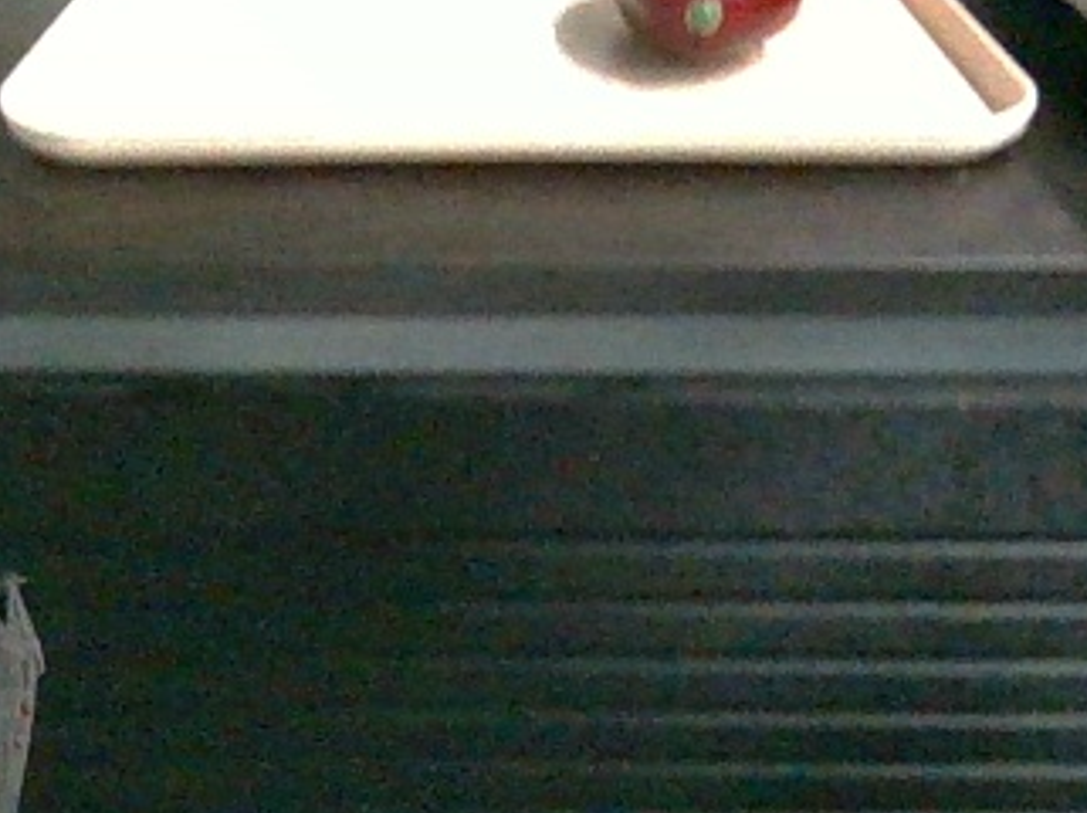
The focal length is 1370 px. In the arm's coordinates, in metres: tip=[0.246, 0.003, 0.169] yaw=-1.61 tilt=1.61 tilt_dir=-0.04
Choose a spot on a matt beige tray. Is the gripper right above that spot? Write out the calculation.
Matt beige tray: at (231, 38)
Spot straight below the gripper: below the picture
Error right in the picture ~ -0.084 m
Error up in the picture ~ 0.385 m
Picture right, in the arm's axes = (cos(yaw), sin(yaw)) = (cos(-1.61), sin(-1.61)) = (-0.039, -0.999)
Picture up, in the arm's axes = (-sin(yaw), cos(yaw)) = (0.999, -0.039)
Move = error right * picture right + error up * picture up = -0.084 * (-0.039, -0.999) + 0.385 * (0.999, -0.039) = (0.388, 0.069) m
Goal = tip + move = (0.246, 0.003) + (0.388, 0.069) = (0.634, 0.072) m
Length of the move = sqrt(0.388**2 + 0.069**2) = 0.394 m
Lined up (within 0.02 m)? 0.394 >= 0.02, so no
